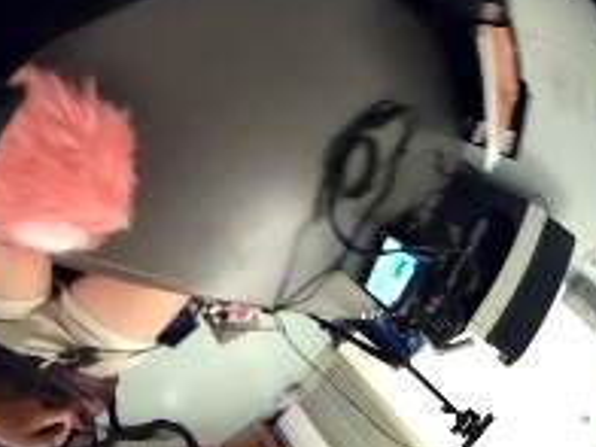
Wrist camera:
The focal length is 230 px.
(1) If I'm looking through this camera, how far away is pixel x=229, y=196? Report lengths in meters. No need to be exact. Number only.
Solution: 0.21
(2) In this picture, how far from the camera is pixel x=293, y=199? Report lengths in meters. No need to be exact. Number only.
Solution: 0.26
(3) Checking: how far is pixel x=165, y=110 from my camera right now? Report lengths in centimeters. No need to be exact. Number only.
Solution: 15
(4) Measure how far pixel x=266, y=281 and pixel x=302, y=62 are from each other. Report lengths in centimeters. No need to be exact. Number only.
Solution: 26
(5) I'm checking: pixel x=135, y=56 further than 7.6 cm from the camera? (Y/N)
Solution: Y
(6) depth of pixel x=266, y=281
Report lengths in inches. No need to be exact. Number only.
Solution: 12
